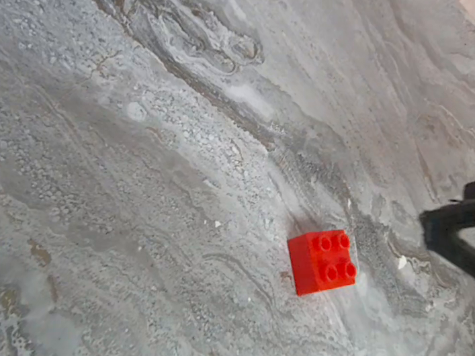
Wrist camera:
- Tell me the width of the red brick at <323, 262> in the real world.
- 3.6cm
